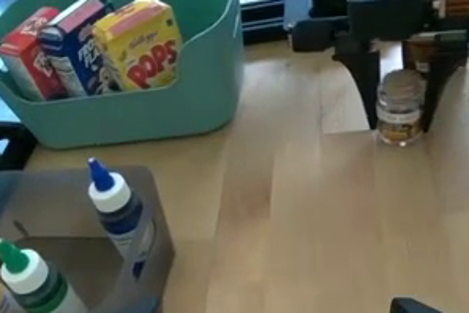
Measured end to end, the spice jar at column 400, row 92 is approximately 7 centimeters.
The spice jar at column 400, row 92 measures 4 centimeters across.
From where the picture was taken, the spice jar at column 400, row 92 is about 44 centimeters away.
